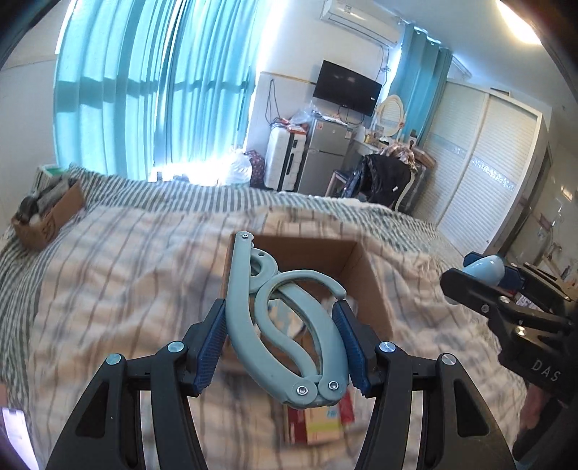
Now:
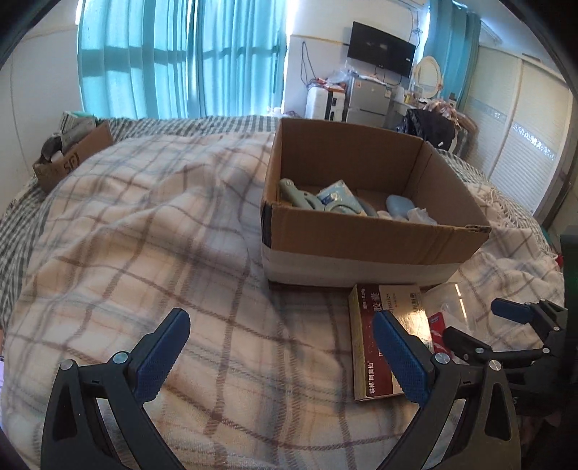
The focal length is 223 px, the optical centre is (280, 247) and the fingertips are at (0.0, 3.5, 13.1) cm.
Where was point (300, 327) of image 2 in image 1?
[247, 400]
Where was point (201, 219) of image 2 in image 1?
[173, 328]
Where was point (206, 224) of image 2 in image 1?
[178, 332]
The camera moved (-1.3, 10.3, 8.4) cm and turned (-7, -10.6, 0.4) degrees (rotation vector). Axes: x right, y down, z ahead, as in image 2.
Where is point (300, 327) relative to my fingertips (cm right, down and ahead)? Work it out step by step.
Same point in image 1: (247, 400)
Lens distortion: too large to triangulate
Estimated depth ≈ 19.1 cm
Right of the camera ≈ 1.8 cm
Down from the camera ≈ 7.2 cm
Offset = (right, down, depth) - fingertips = (1.8, 7.2, 19.1) - (0.0, 3.5, 13.1) = (1.8, 3.7, 6.0) cm
Between the fingers? no
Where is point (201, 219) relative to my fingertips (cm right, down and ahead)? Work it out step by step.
Same point in image 1: (173, 328)
Lens distortion: too large to triangulate
Estimated depth ≈ 21.1 cm
Right of the camera ≈ -7.8 cm
Down from the camera ≈ -2.7 cm
Offset = (right, down, depth) - fingertips = (-7.8, -2.7, 21.1) - (0.0, 3.5, 13.1) = (-7.8, -6.2, 8.0) cm
Between the fingers? no
